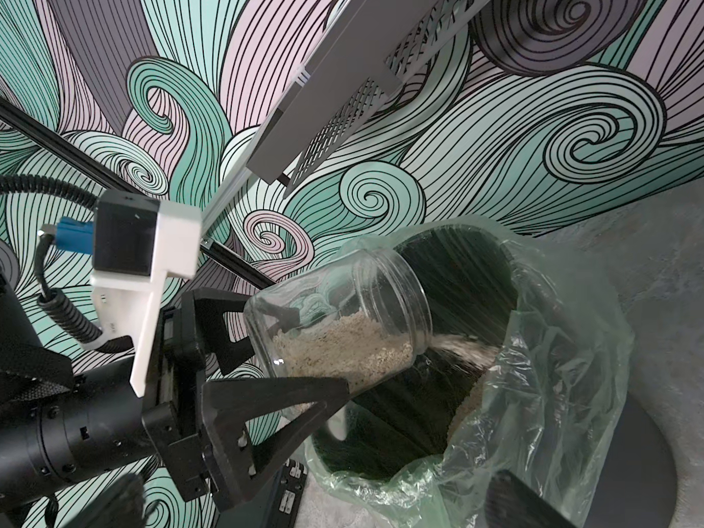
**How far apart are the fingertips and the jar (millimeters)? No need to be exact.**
128 millimeters

